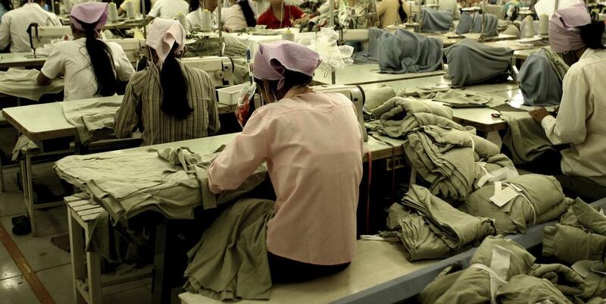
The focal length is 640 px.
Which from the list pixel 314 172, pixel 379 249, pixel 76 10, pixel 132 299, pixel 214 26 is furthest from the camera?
pixel 214 26

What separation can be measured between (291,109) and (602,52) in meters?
1.97

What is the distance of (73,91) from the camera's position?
3.94 metres

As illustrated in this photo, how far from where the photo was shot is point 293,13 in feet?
24.0

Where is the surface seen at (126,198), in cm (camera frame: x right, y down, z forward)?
(-59, 15, 214)

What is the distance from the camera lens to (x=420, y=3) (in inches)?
235

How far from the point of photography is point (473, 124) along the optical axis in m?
3.44

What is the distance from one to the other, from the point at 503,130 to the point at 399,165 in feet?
2.94

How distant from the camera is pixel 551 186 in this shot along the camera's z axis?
2.80 meters

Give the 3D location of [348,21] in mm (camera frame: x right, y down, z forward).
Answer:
(402, -1142, 5613)

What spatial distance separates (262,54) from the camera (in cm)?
223

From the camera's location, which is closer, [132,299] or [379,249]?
[379,249]

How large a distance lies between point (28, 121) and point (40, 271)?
804mm

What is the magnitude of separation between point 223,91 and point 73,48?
102cm

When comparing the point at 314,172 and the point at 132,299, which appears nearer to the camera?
the point at 314,172

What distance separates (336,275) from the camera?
2279 mm

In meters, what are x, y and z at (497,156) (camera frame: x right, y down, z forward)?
(0.93, 0.02, 3.06)

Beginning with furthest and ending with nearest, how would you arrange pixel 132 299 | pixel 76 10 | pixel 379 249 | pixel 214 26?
pixel 214 26, pixel 76 10, pixel 132 299, pixel 379 249

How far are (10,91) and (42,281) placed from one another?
58.3 inches

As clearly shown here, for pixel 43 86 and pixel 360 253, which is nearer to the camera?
pixel 360 253

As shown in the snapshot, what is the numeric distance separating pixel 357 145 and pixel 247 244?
0.52m

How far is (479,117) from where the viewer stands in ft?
11.6

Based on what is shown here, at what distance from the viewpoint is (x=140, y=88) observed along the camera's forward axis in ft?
10.3
